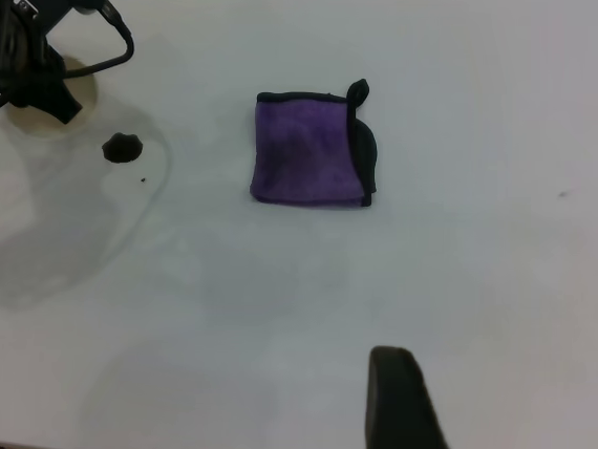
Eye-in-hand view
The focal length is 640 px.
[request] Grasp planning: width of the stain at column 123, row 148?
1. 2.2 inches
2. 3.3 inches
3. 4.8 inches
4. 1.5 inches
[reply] 4.
